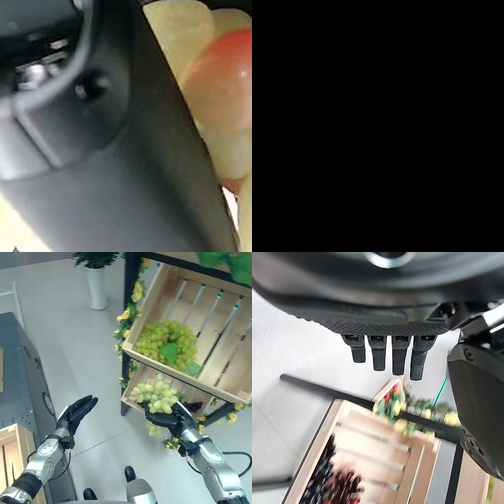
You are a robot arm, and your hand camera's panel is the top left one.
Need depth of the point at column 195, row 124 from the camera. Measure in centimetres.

7.7cm

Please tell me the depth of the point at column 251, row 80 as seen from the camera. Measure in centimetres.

7.7cm

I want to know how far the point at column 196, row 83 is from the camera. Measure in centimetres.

8.1cm

